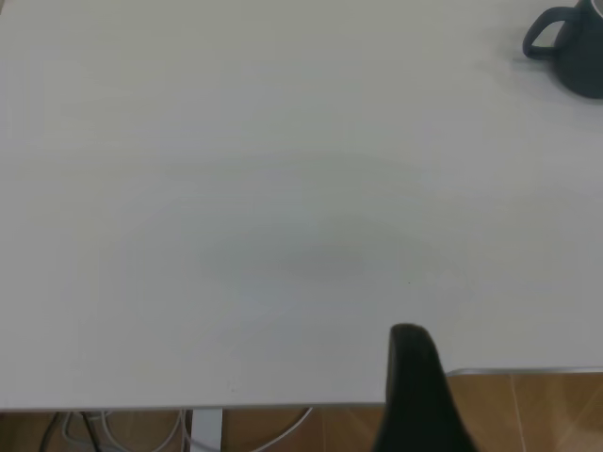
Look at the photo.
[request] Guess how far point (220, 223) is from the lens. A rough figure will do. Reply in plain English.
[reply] From the look of it, point (220, 223) is 518 millimetres from the camera.
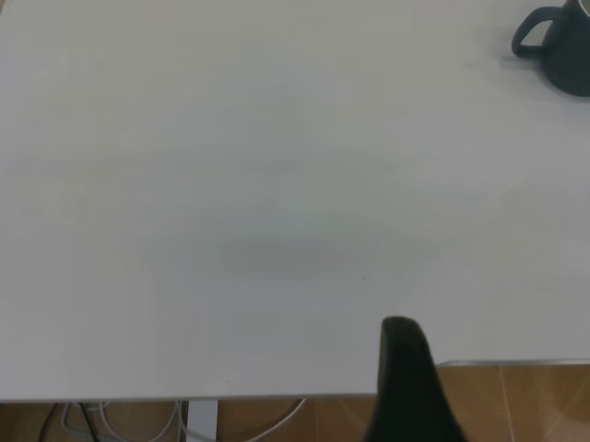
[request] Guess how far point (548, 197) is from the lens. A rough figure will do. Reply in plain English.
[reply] From the look of it, point (548, 197) is 527 millimetres from the camera.
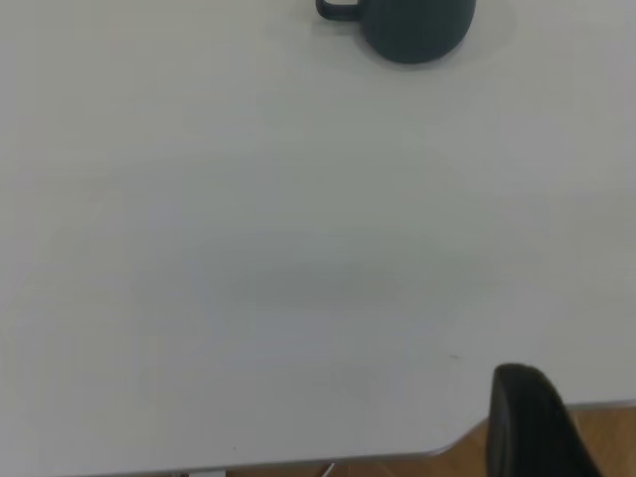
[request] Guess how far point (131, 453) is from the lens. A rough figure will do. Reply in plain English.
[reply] From the look of it, point (131, 453) is 450 millimetres from the camera.
